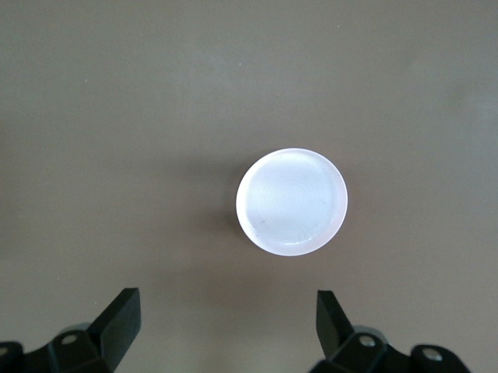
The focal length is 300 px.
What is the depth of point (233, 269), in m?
0.532
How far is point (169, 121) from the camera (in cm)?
47.9
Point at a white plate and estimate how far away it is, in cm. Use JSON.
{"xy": [292, 193], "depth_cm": 50.2}
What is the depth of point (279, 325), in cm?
55.6
